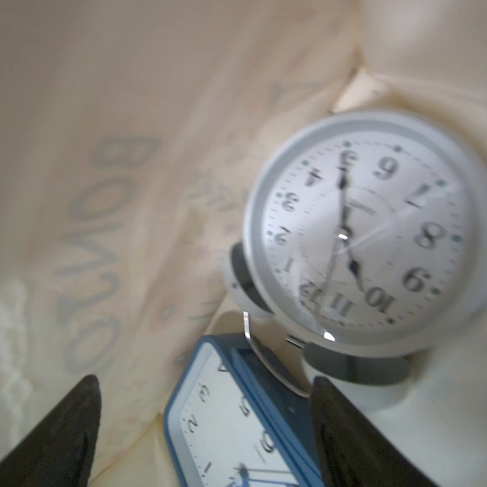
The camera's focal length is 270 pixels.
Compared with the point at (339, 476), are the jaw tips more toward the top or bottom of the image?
The jaw tips are nearer the top of the image than the point at (339, 476).
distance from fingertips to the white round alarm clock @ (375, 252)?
Approximately 9.5 centimeters.
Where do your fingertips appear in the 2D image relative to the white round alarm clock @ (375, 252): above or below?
In the 2D image, the fingertips are below the white round alarm clock @ (375, 252).
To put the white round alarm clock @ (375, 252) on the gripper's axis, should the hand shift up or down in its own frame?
It's up.
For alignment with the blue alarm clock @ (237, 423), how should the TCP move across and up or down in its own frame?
Move 2.0 centimeters right and 9.1 centimeters down.
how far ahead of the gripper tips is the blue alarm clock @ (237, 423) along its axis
4.7 centimeters ahead.
